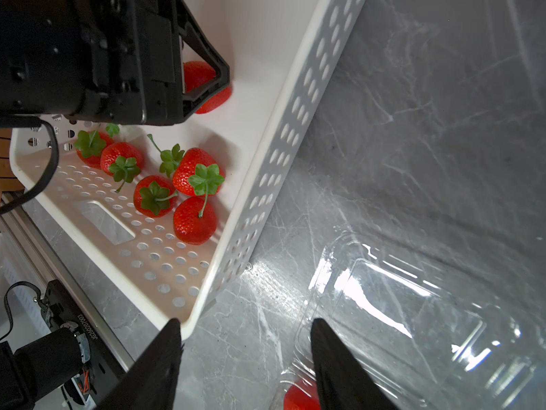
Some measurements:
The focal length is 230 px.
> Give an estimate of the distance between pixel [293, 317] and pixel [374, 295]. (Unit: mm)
65 mm
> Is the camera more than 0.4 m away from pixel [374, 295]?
no
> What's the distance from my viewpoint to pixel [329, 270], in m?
0.184 m
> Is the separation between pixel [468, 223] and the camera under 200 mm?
yes
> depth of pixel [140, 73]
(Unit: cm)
10.6 cm
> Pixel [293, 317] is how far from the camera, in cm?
19.6 cm
